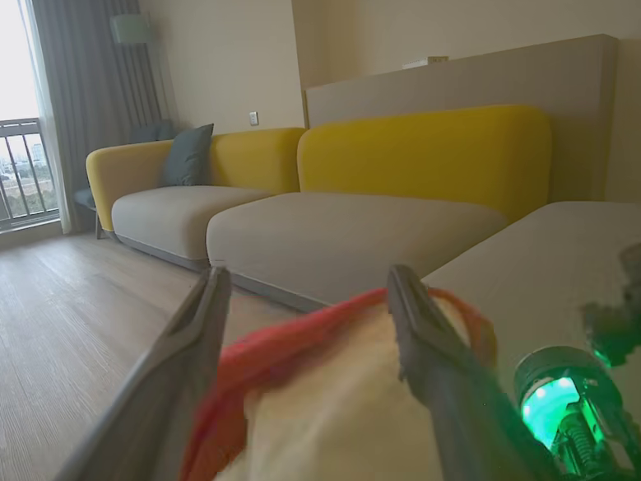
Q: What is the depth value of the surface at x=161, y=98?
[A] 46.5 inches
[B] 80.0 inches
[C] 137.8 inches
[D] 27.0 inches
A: C
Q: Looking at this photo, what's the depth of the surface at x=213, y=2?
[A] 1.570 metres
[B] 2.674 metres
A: B
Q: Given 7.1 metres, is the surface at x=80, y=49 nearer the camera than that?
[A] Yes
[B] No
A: A
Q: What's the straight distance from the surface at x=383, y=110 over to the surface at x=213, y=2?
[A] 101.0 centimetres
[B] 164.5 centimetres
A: B
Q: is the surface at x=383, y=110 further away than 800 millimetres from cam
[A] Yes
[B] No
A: A
